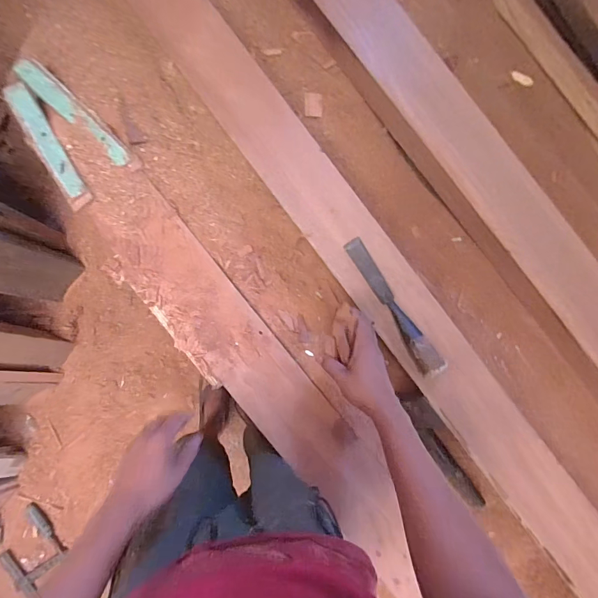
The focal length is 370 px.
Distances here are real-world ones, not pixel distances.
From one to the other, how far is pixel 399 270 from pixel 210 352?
0.355 metres

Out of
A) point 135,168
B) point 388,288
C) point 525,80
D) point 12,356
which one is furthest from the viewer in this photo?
point 12,356

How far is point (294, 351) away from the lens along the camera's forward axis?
0.691 meters

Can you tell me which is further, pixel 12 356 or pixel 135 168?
pixel 12 356

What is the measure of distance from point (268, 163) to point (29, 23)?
64.9 centimetres

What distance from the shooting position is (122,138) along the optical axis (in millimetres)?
680

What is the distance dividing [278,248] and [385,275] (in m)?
0.224

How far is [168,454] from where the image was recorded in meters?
0.480

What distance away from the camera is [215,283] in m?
0.680

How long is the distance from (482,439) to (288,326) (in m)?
0.374

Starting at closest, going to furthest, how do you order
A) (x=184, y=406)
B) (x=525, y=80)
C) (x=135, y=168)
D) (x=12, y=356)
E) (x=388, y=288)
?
(x=388, y=288)
(x=135, y=168)
(x=525, y=80)
(x=12, y=356)
(x=184, y=406)

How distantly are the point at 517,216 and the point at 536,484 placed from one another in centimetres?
43.7

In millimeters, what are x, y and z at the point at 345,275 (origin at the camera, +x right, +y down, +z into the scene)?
(78, -40, 615)

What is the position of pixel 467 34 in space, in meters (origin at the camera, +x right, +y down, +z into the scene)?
(0.369, -0.577, 0.813)

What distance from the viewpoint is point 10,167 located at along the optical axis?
1.057m

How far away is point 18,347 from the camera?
3.760ft

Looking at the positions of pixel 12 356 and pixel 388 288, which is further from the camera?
pixel 12 356

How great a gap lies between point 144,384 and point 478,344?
45.12 inches

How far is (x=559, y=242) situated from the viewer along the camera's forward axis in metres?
0.618

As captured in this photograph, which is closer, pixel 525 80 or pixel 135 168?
pixel 135 168

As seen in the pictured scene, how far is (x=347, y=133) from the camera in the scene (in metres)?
0.691

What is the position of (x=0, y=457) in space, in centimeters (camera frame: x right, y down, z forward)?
(-96.5, 51.1, 120.2)

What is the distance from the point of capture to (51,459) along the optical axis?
1303mm
